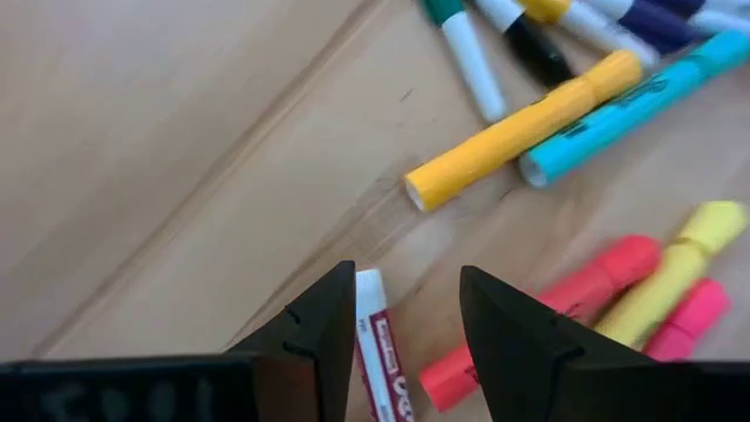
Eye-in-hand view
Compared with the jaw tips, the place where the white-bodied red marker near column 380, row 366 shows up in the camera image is lower.
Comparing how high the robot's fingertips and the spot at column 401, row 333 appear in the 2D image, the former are higher.
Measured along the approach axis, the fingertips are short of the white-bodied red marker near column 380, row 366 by 2 cm.
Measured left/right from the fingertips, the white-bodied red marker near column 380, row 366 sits 1 cm left.
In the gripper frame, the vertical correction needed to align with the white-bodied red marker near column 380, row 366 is 5 cm down.
